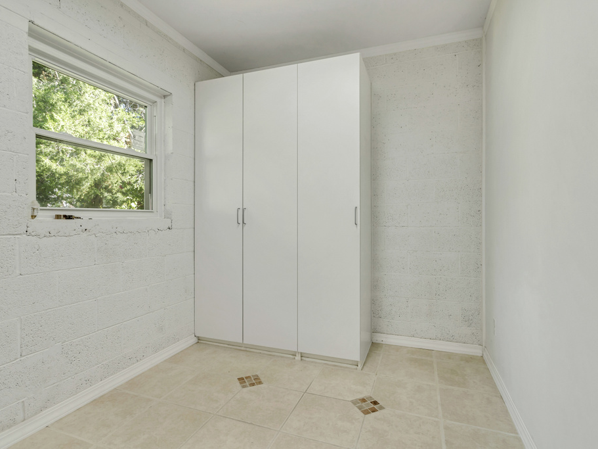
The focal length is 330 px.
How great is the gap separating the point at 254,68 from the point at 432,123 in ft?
5.79

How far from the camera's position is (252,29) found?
2.56 meters

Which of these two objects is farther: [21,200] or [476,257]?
[476,257]

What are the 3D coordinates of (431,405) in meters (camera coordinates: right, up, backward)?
(0.76, -1.03, -1.90)

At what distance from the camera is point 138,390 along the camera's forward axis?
2097 millimetres

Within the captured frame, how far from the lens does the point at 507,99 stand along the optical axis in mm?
1883

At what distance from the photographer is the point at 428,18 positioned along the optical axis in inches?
95.1

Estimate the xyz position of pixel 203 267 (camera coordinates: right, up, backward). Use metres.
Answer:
(-0.80, -0.36, -2.80)

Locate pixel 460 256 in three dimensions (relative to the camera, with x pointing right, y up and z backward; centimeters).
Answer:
(128, -25, -263)

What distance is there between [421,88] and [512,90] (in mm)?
1027

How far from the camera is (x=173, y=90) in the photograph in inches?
103

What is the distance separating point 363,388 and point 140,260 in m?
1.72

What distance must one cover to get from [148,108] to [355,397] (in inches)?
98.2

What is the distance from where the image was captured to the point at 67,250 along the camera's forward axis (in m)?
1.88

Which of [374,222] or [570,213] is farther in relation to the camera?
[374,222]

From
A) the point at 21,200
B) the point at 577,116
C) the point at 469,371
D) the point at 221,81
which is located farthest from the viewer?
the point at 221,81

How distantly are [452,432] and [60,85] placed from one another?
2.85m

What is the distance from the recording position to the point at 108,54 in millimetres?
2094

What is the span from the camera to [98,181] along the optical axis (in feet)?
7.18

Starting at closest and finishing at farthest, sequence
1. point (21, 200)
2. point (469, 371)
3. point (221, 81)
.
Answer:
point (21, 200) < point (469, 371) < point (221, 81)

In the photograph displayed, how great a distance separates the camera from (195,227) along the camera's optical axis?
2.83m

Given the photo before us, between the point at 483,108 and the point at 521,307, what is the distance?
1.63m
